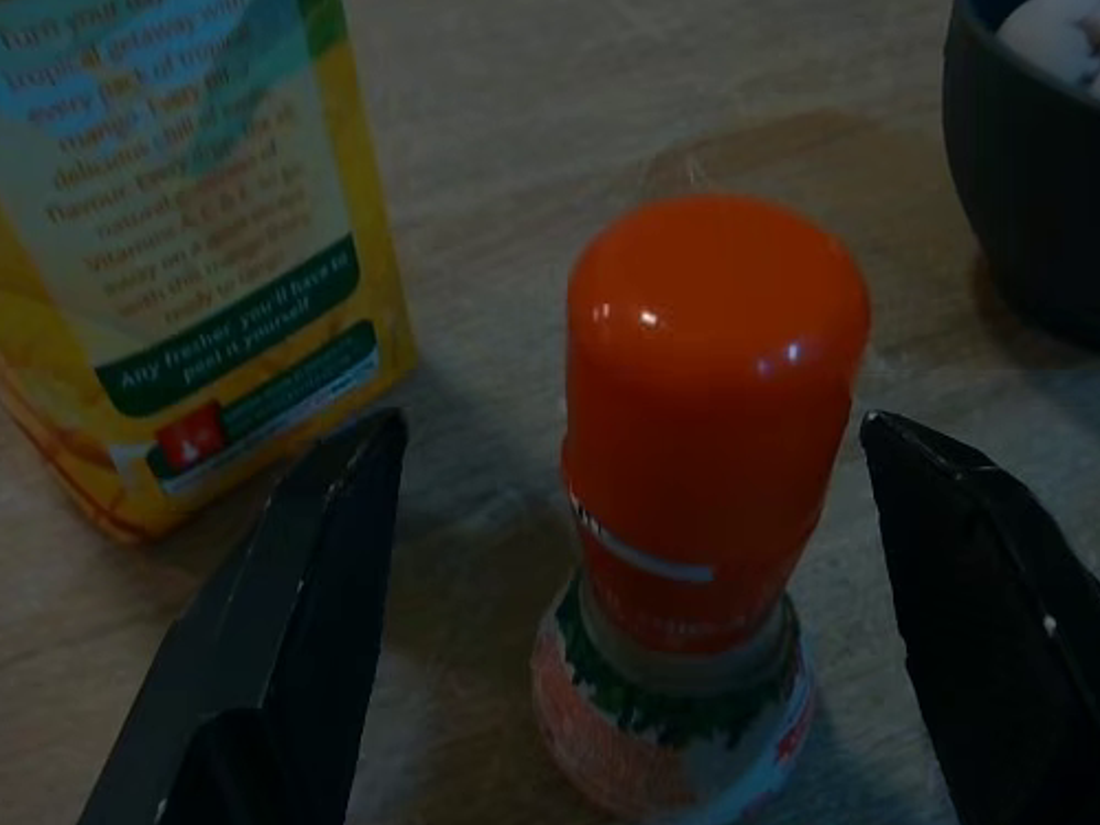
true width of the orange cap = 1 inch
